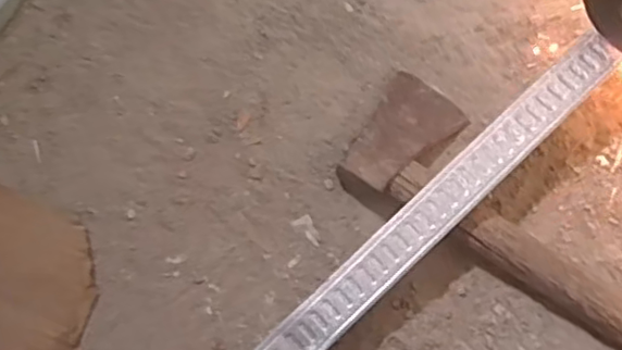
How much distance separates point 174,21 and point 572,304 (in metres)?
0.39

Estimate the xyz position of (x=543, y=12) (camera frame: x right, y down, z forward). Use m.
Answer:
(0.204, -0.145, 0.595)

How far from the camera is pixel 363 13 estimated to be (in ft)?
1.93

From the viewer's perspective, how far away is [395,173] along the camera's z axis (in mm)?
526

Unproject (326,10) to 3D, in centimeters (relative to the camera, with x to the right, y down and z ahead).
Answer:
(1.3, -14.9, 58.4)

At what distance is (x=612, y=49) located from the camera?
1.730 ft

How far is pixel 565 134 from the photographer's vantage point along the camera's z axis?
570mm

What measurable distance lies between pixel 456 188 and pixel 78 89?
323 mm

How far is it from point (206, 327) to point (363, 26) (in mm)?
292

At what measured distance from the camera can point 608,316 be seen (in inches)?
19.94

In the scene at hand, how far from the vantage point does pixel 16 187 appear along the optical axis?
0.53 metres

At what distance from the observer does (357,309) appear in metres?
0.49

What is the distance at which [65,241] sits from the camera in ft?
1.70

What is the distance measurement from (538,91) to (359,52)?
150mm

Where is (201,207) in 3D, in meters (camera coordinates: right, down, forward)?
(-0.091, 0.026, 0.536)

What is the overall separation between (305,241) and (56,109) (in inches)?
9.51

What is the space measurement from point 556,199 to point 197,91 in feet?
1.01

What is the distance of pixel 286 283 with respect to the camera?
52.9 centimetres
